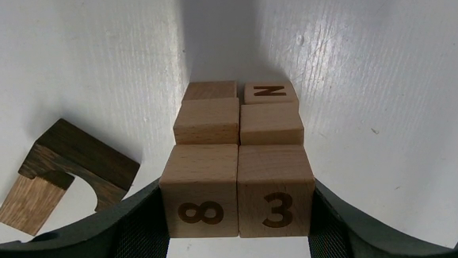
**quick depth q: does the brown block at pixel (275, 177) need to go farther from the cam or closer to the cam to get to the pale tan block at pixel (203, 90)?**
Farther.

**Across the image, toward the brown block at pixel (275, 177), which way does the pale tan block at pixel (203, 90) need to go? Left or right?**
Right.

**I'm curious, is the brown block at pixel (275, 177) wider than 50 millimeters? Write 1 for yes and 0 for no.**
0

**From the brown block at pixel (275, 177), which vertical direction in the image leads to the pale tan block at pixel (203, 90)? Say up or down.**
Up.

